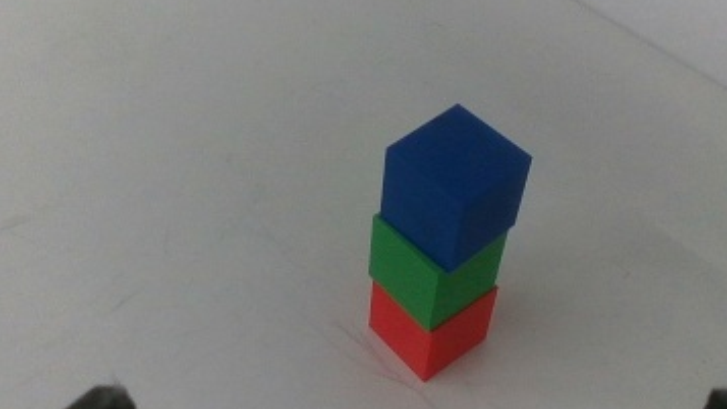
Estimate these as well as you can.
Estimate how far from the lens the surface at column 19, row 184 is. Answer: roughly 60.5cm
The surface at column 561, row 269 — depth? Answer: roughly 58.0cm
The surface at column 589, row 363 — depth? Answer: roughly 53.8cm
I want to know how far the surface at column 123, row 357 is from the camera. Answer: roughly 52.5cm
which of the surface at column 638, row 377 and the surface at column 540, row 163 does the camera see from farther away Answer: the surface at column 540, row 163
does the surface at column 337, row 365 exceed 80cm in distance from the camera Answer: no
